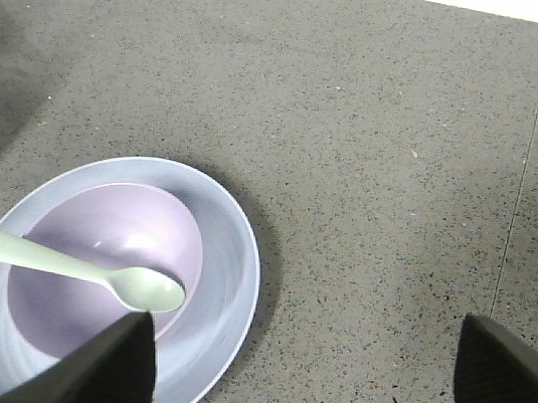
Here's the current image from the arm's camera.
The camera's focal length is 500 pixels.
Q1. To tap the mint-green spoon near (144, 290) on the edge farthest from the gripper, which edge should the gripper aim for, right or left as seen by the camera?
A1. left

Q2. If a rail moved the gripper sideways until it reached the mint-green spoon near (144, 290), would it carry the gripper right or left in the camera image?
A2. left

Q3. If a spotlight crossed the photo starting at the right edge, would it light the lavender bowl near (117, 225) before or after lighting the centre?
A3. after

